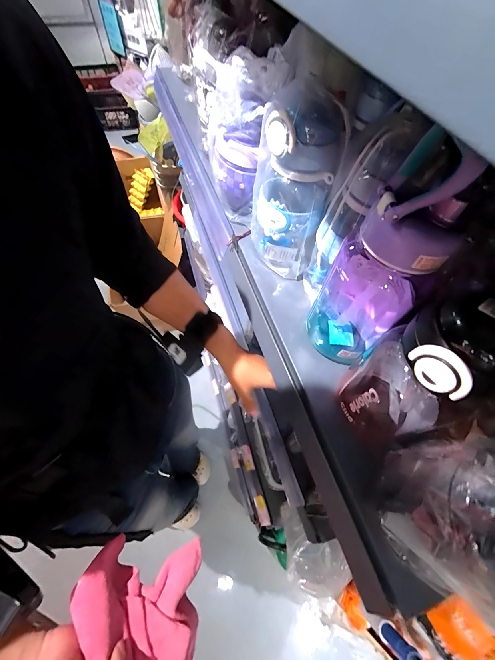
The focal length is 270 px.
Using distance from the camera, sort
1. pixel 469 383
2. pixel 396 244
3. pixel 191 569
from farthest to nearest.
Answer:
pixel 191 569, pixel 396 244, pixel 469 383

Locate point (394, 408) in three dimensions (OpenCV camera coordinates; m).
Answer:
(0.162, 0.086, 0.301)

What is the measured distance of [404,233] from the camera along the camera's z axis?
198mm

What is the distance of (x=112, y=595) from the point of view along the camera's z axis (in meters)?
0.287

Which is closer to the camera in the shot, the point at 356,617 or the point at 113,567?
the point at 113,567

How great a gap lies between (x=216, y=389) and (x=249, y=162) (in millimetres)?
939

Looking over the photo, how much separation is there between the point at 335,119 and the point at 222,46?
254mm

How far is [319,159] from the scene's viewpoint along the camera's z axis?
0.297m

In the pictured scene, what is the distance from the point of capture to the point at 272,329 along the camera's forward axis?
36.6 cm

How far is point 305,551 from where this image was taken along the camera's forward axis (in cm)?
53.7

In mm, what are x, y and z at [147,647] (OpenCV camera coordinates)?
(-100, 316, 273)

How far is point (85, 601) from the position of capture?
26.9 cm

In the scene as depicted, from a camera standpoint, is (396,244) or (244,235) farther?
(244,235)

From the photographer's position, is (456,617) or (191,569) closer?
(191,569)

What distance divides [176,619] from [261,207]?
0.487m

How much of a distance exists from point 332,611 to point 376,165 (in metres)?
1.336

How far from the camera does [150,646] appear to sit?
0.903 ft

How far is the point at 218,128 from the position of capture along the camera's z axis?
39.3cm

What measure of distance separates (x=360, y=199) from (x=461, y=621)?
859 millimetres

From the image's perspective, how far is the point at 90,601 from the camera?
26.9cm

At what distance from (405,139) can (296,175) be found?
10.8 centimetres

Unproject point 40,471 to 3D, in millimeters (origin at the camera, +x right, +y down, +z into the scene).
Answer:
(-216, 148, 287)

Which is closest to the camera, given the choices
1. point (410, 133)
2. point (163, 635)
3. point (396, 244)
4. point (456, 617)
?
point (396, 244)
